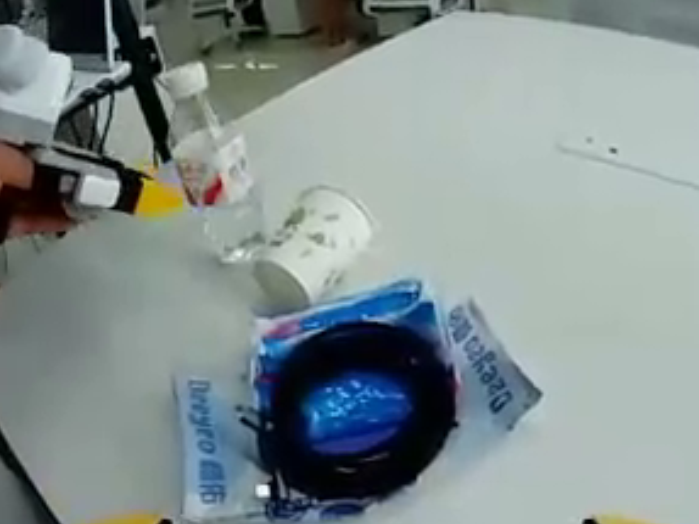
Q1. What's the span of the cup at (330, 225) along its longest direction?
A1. 10.2 centimetres

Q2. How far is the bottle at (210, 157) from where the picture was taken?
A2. 38.4 centimetres

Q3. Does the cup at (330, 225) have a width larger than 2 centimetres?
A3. Yes

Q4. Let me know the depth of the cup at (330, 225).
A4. 37.1 centimetres

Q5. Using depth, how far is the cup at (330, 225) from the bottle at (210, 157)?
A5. 11.3 centimetres

